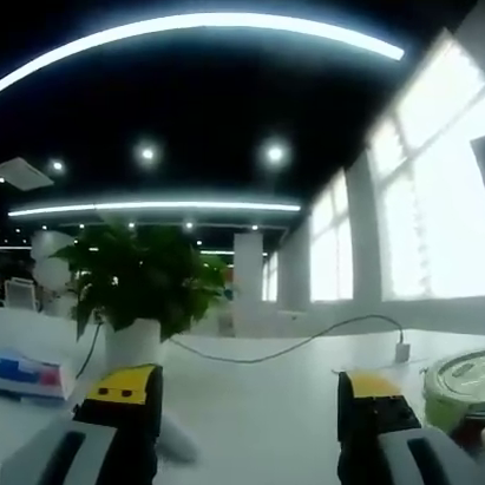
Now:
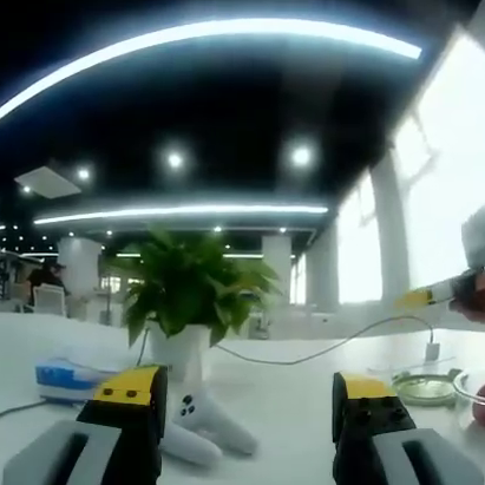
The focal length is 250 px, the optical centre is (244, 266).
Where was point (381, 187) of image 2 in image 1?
[355, 186]
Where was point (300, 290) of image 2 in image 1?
[271, 288]
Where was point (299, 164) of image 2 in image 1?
[273, 161]
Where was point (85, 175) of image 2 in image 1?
[59, 167]
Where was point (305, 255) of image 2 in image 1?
[276, 253]
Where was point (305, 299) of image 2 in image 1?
[276, 296]
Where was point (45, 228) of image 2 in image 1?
[19, 220]
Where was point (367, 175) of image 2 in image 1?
[341, 174]
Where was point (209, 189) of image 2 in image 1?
[182, 184]
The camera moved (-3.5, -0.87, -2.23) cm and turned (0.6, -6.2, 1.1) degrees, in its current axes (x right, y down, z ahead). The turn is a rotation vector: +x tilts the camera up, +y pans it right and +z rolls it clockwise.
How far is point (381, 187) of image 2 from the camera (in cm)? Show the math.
In image 1: (355, 186)
Lens distortion: too large to triangulate
Depth ~ 264.5 cm
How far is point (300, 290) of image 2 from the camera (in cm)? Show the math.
In image 1: (271, 288)
Lens distortion: small
With the camera's turn undone = (271, 288) rotated by (-0.6, 6.2, -1.1) degrees = (299, 290)
Parallax in x = 299 - 300 = -1 px, too small to triangulate
Depth ~ 536.7 cm
